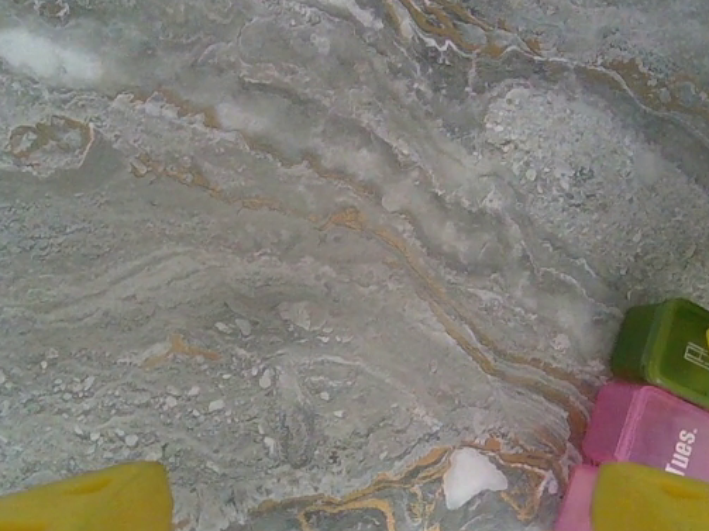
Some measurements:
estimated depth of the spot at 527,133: 7.5 in.
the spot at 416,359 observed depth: 6.8 in.
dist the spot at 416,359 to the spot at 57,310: 4.1 in.
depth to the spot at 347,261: 6.8 in.
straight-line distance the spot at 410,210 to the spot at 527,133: 2.0 in.
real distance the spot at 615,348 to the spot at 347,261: 3.9 in.
